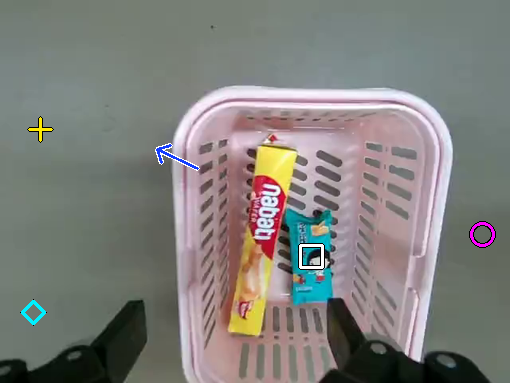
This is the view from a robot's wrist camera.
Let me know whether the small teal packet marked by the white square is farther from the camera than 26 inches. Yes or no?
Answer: no
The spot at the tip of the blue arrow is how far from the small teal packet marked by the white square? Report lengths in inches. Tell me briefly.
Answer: Around 8.9 inches, point to point.
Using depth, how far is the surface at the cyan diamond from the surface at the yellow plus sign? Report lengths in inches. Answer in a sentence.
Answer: I get 10.3 inches.
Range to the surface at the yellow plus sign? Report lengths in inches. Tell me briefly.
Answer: Maybe 14.9 inches.
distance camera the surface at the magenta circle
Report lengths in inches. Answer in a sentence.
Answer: Its depth is about 15.0 inches.
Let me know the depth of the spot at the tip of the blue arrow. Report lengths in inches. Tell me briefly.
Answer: Roughly 14.9 inches from the viewpoint.
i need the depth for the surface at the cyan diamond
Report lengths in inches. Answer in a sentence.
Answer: The depth is 17.2 inches.
